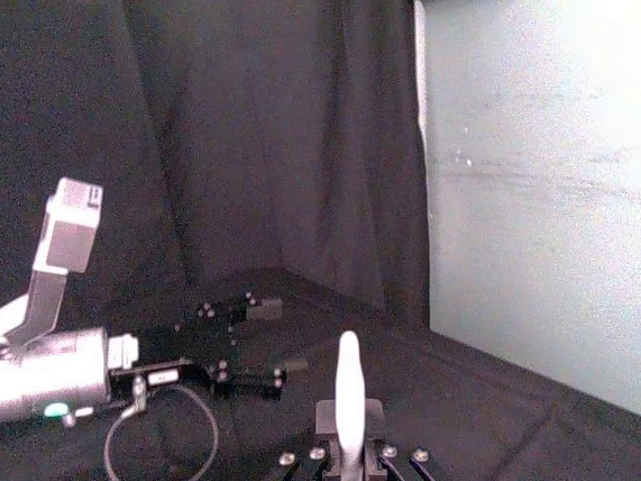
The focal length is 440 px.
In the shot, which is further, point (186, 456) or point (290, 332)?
point (290, 332)

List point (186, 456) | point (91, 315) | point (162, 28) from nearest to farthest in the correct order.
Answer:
point (186, 456), point (162, 28), point (91, 315)

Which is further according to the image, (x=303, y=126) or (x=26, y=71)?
(x=303, y=126)

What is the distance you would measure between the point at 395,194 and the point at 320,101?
0.235 metres

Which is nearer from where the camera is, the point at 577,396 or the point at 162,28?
the point at 577,396

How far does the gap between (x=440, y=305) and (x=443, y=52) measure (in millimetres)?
508

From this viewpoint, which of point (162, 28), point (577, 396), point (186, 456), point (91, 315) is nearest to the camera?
point (186, 456)

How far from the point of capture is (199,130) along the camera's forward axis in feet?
2.541

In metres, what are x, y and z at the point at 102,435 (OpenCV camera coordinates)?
(-0.224, 0.201, 0.447)

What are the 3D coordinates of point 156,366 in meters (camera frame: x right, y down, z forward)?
(-0.127, 0.098, 0.339)

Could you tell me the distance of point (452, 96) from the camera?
82.3cm

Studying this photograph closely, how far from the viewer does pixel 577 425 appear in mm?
401

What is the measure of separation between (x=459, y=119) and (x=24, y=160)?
729mm

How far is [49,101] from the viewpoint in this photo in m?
0.652

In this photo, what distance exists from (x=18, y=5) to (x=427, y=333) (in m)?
0.713

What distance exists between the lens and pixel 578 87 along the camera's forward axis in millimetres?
656

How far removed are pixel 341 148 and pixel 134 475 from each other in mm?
655

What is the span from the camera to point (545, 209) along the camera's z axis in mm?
737

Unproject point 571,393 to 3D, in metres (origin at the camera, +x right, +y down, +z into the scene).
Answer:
(0.252, 0.154, 0.439)

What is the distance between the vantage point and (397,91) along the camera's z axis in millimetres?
844

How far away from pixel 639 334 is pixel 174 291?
0.777m

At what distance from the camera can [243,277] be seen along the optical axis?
864mm

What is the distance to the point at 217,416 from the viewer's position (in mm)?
463
